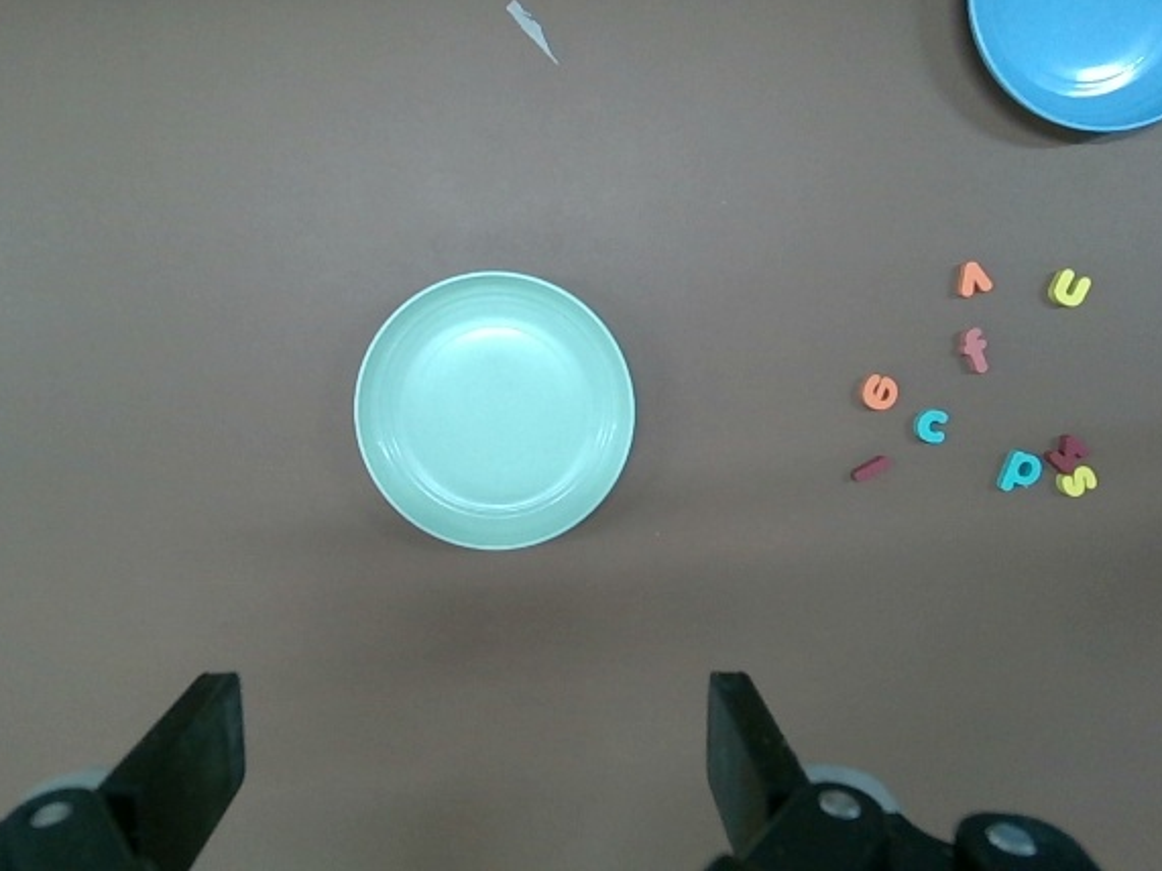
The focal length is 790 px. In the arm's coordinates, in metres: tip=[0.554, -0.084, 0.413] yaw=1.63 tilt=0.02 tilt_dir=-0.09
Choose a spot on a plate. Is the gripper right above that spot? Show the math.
Plate: pixel (495, 391)
Where the gripper would land: (515, 415)
Gap right in the picture ≈ -0.014 m
Gap up in the picture ≈ 0.018 m
Picture right, in the arm's axes = (cos(yaw), sin(yaw)) = (cos(1.63), sin(1.63)) = (-0.059, 0.998)
Picture up, in the arm's axes = (-sin(yaw), cos(yaw)) = (-0.998, -0.059)
Move = gap right × picture right + gap up × picture up = -0.014 × (-0.059, 0.998) + 0.018 × (-0.998, -0.059) = (-0.017, -0.015) m
Goal = tip + move = (0.554, -0.084) + (-0.017, -0.015) = (0.537, -0.099) m
Length of the move = √((-0.017)² + (-0.015)²) = 0.023 m
Lined up (within 0.02 m)? 0.023 ≥ 0.02, so no
